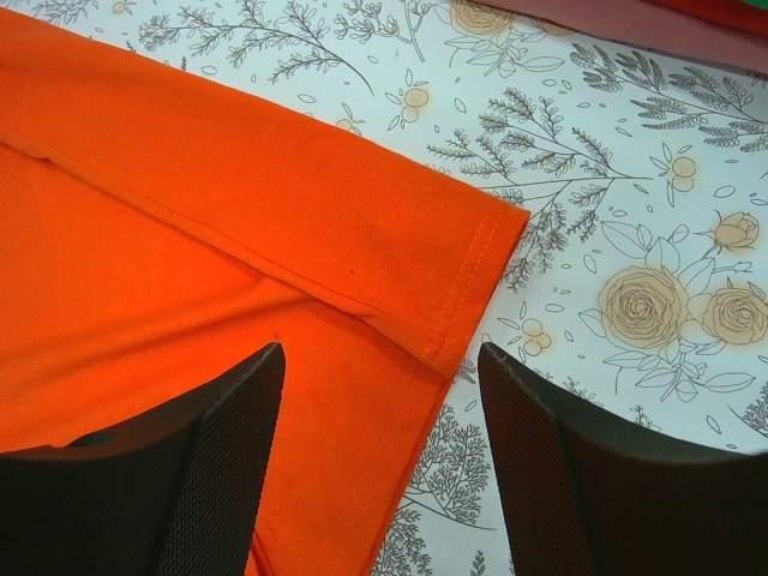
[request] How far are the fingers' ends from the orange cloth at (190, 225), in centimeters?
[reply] 16.7 cm
